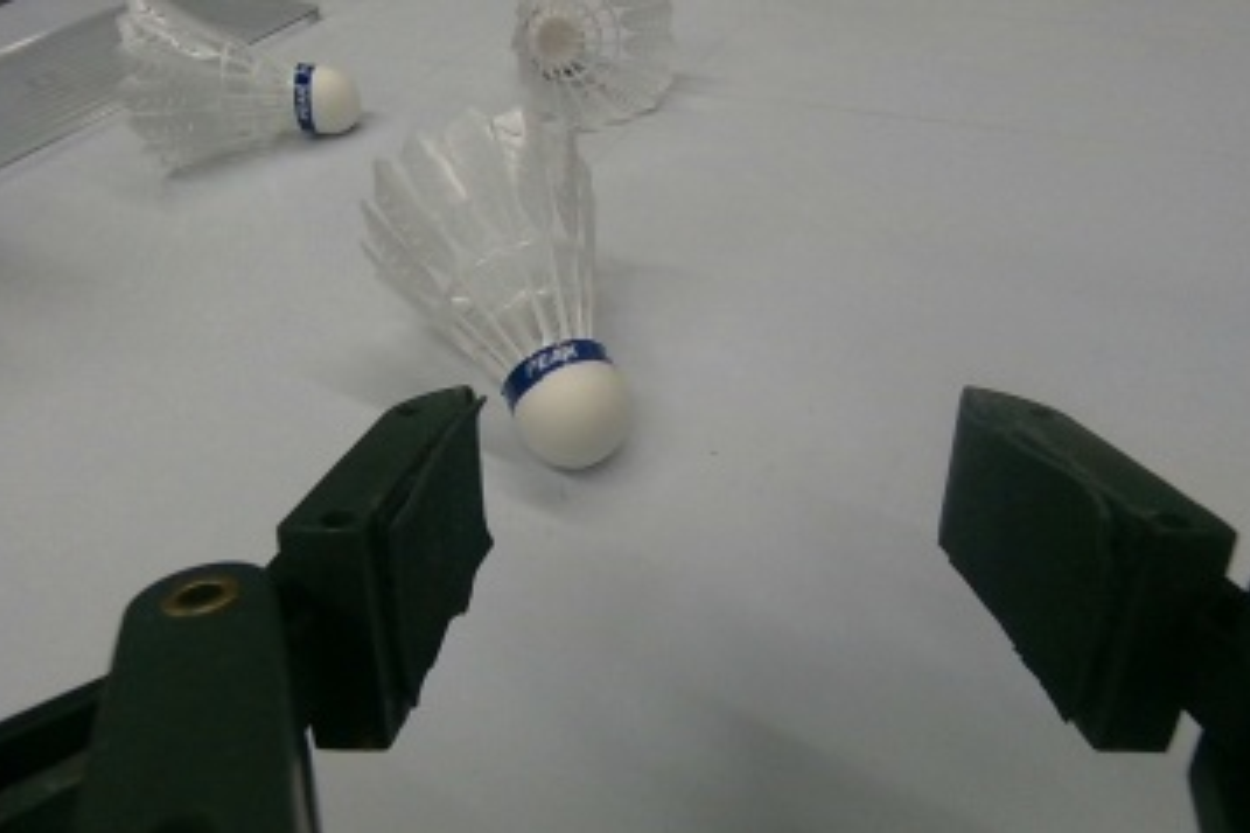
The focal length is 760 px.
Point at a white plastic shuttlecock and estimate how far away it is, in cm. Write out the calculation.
Location: (481, 208)
Opposite edges: (460, 118), (512, 411)
Span in the image = √((512 - 460)² + (411 - 118)²) = 298 px
True span ≈ 6.9 cm
Distance from the camera = focal length · true span / span in the image = 760 · 6.9 / 298 = 17.6 cm
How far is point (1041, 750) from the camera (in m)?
0.124
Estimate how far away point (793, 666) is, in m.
0.138
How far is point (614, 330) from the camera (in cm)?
20.9
